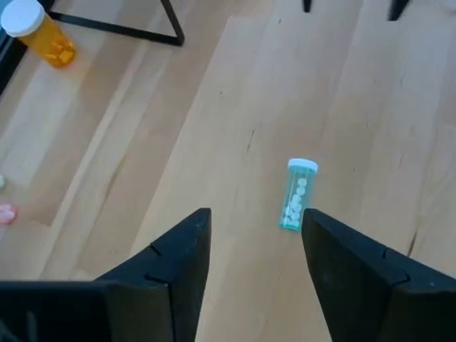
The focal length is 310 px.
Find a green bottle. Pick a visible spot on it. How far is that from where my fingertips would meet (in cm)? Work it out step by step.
Where the fingertips would meet: at (256, 228), depth ≈ 11.0 cm
Green bottle: at (298, 194), depth ≈ 28.0 cm
Forward = object depth - fingertip depth = 28.0 - 11.0 = 17.0 cm
Right of the fingertips ≈ 5.5 cm
Down from the fingertips ≈ -0.1 cm
Total distance = √(forward² + right² + down²) = √(17.0² + 5.5² + (-0.1)²) = 17.9 cm
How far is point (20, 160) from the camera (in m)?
0.348
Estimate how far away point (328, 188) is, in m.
0.285
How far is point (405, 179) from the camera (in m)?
0.276
